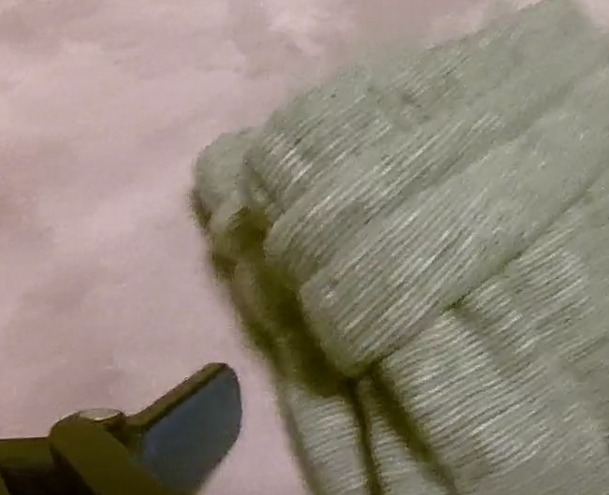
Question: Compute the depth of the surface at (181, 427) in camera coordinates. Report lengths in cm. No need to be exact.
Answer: The photo places the surface at (181, 427) at a depth of 12 centimeters.

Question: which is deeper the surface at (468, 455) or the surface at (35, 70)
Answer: Out of the surface at (468, 455) and the surface at (35, 70), the one further from the camera is the surface at (35, 70).

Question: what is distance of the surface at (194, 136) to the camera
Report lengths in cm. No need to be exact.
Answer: Relative to the camera, the surface at (194, 136) sits at a depth of 20 centimeters.

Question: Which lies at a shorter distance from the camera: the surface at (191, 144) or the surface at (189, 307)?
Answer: Of the surface at (191, 144) and the surface at (189, 307), nearest the camera position is the surface at (189, 307).

